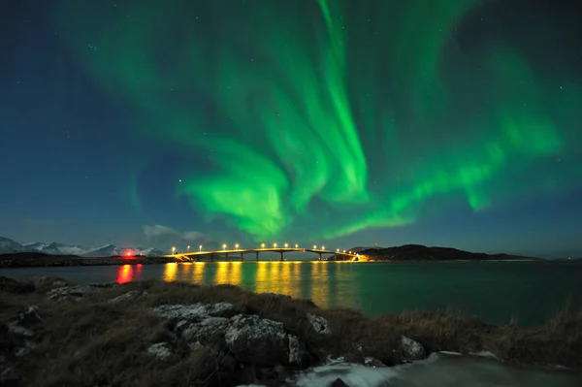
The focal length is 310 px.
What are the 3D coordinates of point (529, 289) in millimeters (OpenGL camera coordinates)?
(41857, -16879, -54156)

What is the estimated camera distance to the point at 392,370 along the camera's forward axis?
8.98 metres

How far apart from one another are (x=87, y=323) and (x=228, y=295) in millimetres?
6365

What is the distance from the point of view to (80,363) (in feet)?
24.4

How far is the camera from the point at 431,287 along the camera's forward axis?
193 ft

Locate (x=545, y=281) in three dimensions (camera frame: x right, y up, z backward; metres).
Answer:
(58.00, -20.11, -70.19)

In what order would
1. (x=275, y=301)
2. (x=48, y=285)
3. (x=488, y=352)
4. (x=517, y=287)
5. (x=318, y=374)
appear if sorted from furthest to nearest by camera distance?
1. (x=517, y=287)
2. (x=48, y=285)
3. (x=275, y=301)
4. (x=488, y=352)
5. (x=318, y=374)

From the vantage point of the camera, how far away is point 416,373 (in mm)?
8805

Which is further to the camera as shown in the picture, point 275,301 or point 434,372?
point 275,301

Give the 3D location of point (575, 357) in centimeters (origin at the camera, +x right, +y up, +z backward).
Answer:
(888, -511, -961)

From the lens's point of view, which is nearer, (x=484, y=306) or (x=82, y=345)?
(x=82, y=345)

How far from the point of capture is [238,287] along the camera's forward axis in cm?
2056

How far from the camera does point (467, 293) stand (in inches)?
1925

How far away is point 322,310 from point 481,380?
6781 mm

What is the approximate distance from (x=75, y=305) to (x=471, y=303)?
4123 centimetres

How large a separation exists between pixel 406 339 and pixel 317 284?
55624mm

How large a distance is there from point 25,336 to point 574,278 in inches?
4208

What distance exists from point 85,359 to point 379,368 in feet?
25.8

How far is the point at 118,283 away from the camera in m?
24.1

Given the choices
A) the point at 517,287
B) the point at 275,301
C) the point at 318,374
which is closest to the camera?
the point at 318,374

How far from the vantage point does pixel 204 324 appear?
32.0 feet

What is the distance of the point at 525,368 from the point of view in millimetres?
9227

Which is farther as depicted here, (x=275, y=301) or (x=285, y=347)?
(x=275, y=301)
